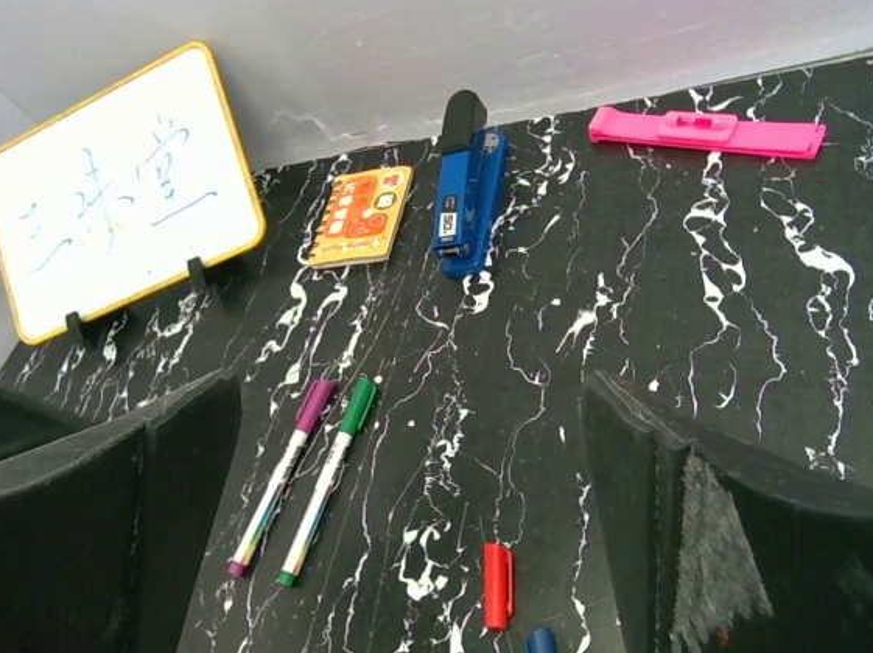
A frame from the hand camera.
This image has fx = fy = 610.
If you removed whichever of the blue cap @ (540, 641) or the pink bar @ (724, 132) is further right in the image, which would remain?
the blue cap
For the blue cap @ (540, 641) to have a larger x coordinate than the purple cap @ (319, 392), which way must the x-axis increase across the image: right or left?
right
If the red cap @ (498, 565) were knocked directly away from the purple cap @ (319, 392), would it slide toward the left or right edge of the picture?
right
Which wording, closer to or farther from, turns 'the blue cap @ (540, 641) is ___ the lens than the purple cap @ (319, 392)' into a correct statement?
closer to
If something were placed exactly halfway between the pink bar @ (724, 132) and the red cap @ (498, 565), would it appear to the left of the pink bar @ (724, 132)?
yes
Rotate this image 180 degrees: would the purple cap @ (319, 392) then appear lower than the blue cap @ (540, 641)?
yes
